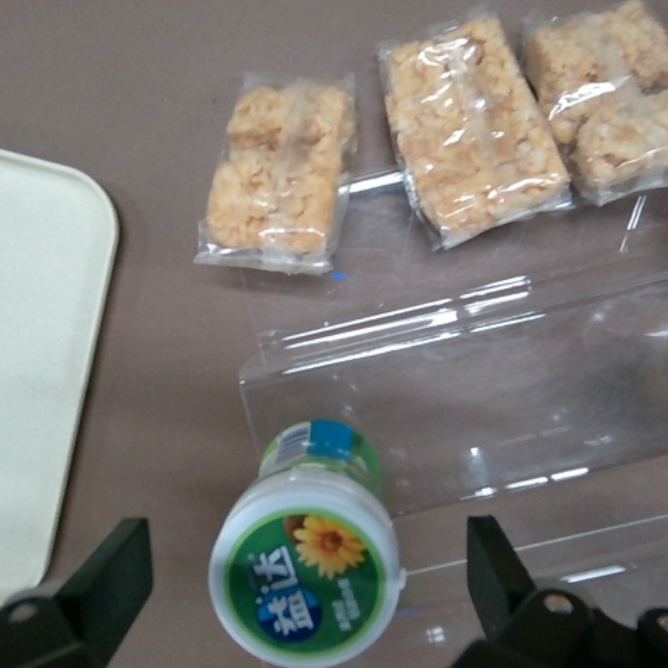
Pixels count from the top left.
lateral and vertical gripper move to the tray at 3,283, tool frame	Left by 19.2 cm / up by 6.4 cm
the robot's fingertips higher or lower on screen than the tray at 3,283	Lower
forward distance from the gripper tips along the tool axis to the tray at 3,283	16.5 cm
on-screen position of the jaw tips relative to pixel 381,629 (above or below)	Above
